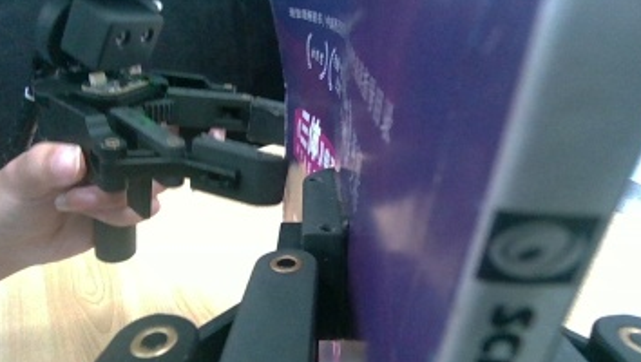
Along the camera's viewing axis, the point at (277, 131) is 226 mm out.
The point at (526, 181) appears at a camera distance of 34 mm.
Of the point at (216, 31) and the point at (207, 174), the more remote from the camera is the point at (216, 31).
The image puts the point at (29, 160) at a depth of 169 mm.
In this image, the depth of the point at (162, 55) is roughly 1132 mm.
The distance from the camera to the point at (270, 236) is 414 mm.
